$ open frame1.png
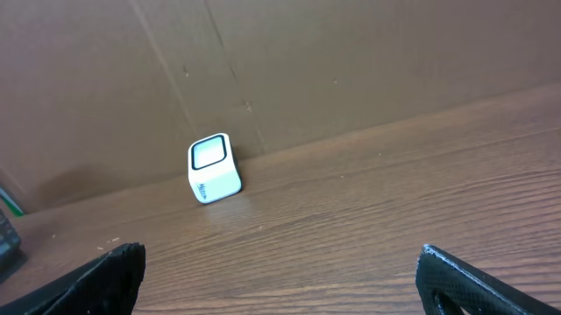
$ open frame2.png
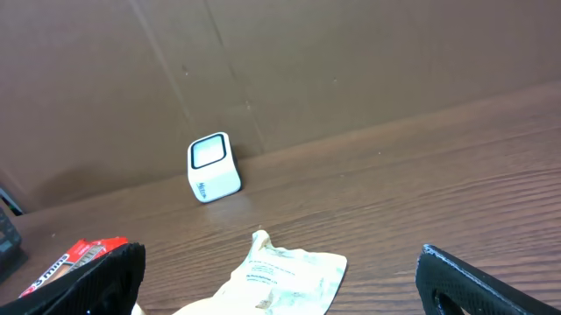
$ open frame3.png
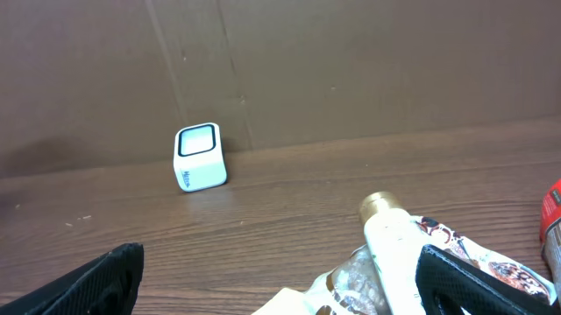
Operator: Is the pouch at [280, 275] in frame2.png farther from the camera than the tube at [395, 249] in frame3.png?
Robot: Yes.
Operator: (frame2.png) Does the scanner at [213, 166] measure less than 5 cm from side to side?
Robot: No.
